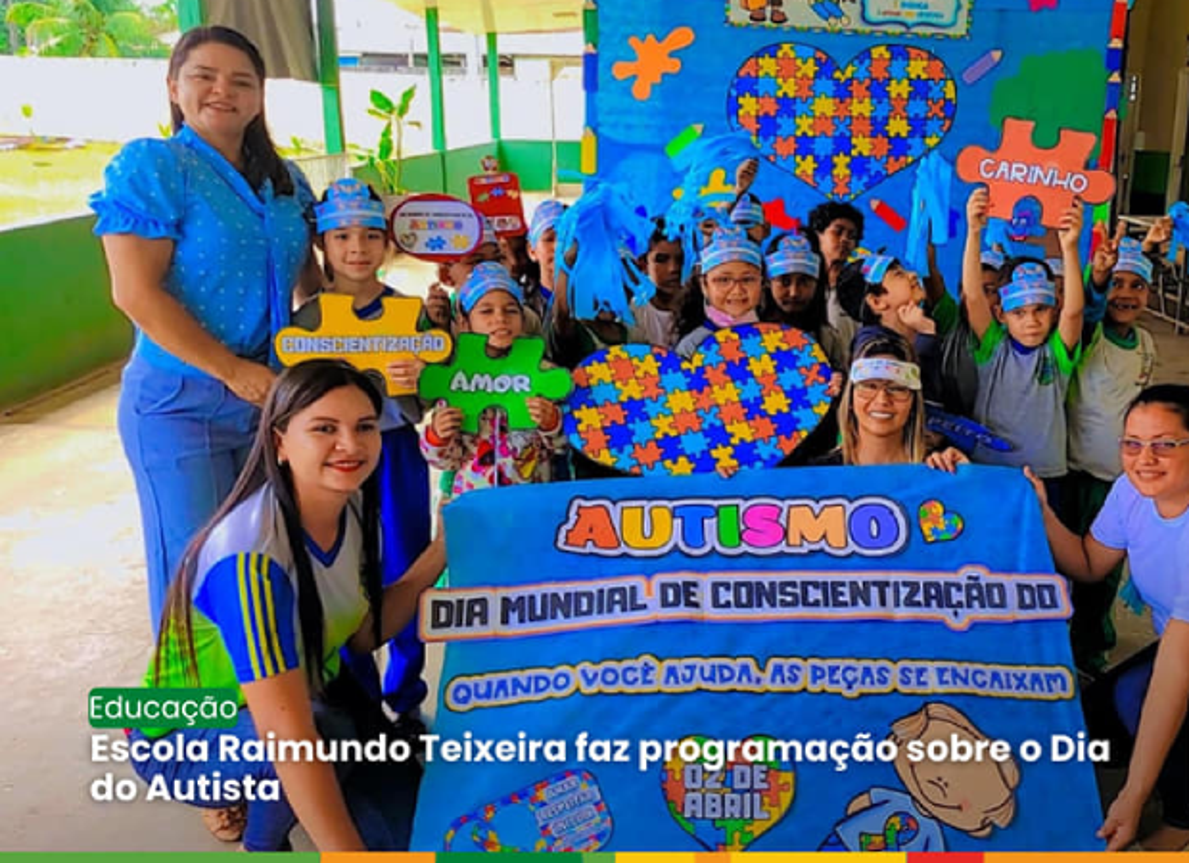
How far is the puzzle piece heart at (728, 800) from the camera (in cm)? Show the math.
Edge pixels: (661, 786), (796, 786)
True size ≈ 23.1 cm
Size in the image = 796 - 661 = 135 px
Focal length ≈ 1030 px
Distance = focal length * true size / size in the image = 1030 * 23.1 / 135 = 176.2 cm
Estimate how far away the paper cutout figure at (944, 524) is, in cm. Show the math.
Edge pixels: (918, 521), (964, 521)
True size ≈ 9.0 cm
Size in the image = 964 - 918 = 46 px
Distance = focal length * true size / size in the image = 1030 * 9.0 / 46 = 201.5 cm
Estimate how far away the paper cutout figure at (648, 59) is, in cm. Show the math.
Edge pixels: (623, 81), (686, 26)
True size ≈ 33.1 cm
Size in the image = sqrt((686 - 623)^2 + (81 - 26)^2) = 84 px
Distance = focal length * true size / size in the image = 1030 * 33.1 / 84 = 405.9 cm
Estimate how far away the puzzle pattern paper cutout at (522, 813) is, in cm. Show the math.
Edge pixels: (445, 832), (613, 831)
True size ≈ 28.2 cm
Size in the image = sqrt((613 - 445)^2 + (832 - 831)^2) = 168 px
Distance = focal length * true size / size in the image = 1030 * 28.2 / 168 = 172.9 cm
